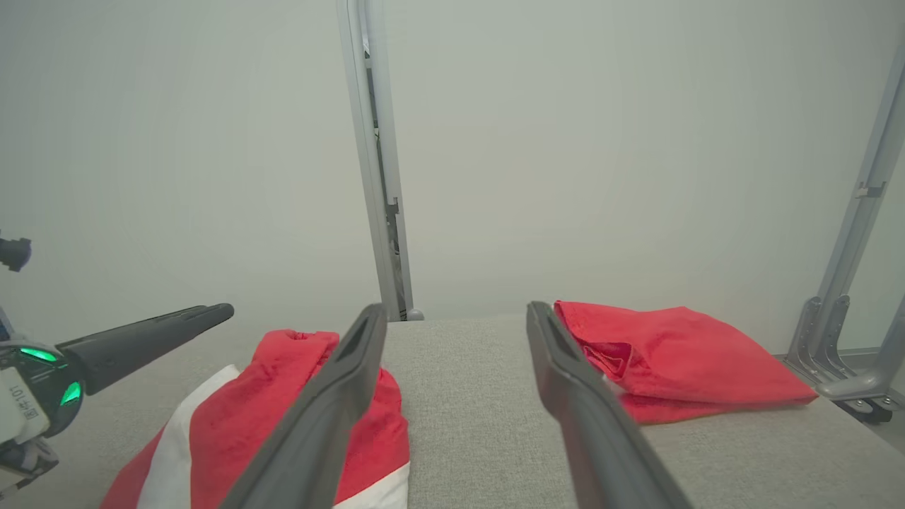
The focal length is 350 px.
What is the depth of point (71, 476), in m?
0.256
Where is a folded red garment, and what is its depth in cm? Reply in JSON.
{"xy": [693, 368], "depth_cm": 29.6}
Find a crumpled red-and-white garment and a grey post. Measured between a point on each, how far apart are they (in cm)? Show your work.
Crumpled red-and-white garment: at (234, 418), depth ≈ 21.3 cm
Grey post: at (375, 177), depth ≈ 70.3 cm
Offset across the image ≈ 29.6 cm
Depth offset = 70.3 - 21.3 = 49.0 cm
Straight-line distance = sqrt(offset across the image^2 + depth offset^2) = sqrt(29.6^2 + 49.0^2) = 57.2 cm
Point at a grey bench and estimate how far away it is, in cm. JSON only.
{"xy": [467, 396], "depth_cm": 32.5}
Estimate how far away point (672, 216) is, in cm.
71.2
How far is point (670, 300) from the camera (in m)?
0.780
